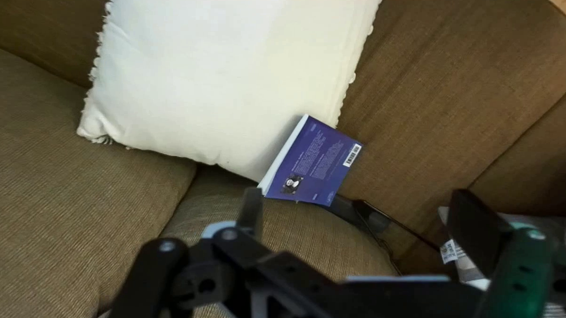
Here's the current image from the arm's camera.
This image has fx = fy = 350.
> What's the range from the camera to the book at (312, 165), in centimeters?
63.0 cm.
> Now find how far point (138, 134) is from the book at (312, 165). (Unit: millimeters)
Roughly 301 mm.
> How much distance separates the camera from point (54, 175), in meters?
Approximately 0.502 m.
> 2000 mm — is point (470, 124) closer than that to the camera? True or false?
true
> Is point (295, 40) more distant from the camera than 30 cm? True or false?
true
